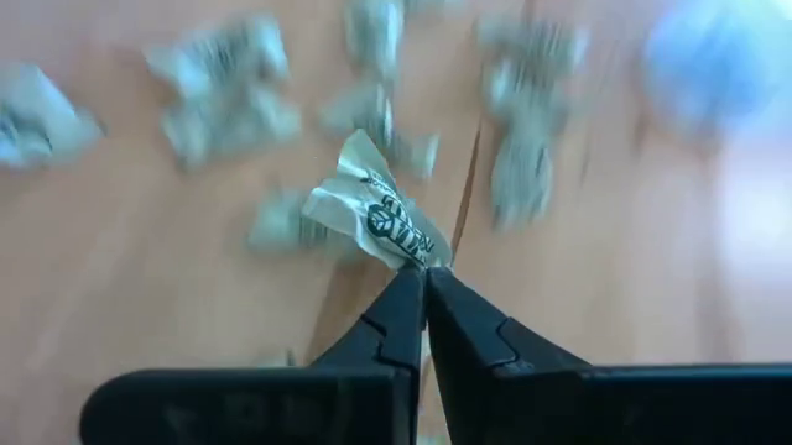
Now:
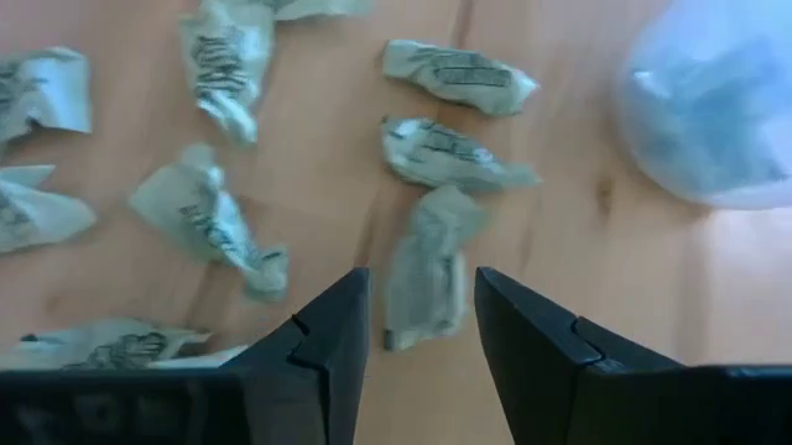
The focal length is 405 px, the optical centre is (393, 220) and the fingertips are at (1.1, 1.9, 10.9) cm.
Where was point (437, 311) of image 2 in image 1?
[531, 197]
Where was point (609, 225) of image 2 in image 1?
[641, 158]
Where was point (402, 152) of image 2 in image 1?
[499, 90]
